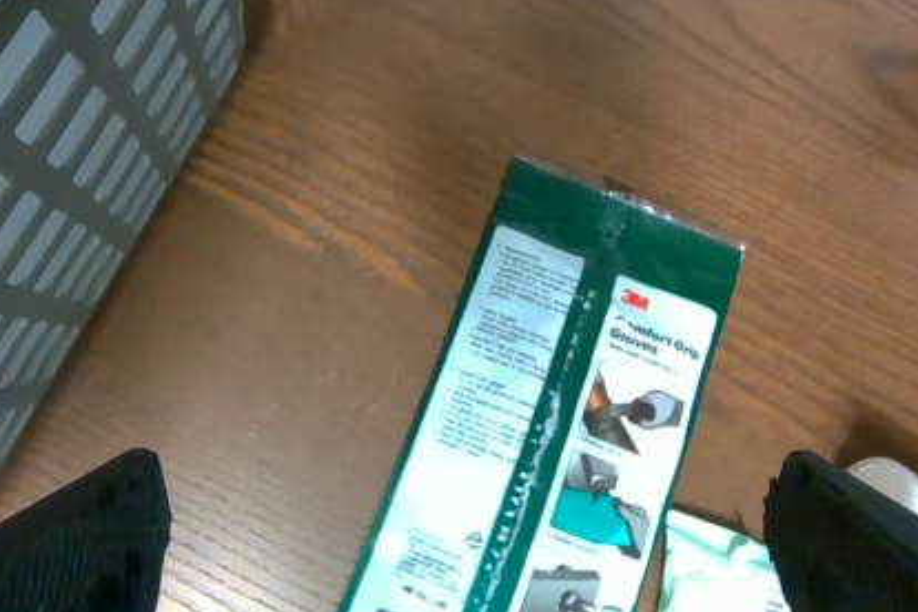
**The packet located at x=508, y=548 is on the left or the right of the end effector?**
Right.

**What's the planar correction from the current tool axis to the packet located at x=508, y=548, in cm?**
2.0 centimetres right, 21.3 centimetres down.

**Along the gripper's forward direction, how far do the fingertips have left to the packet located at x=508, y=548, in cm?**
Roughly 17.1 centimetres.

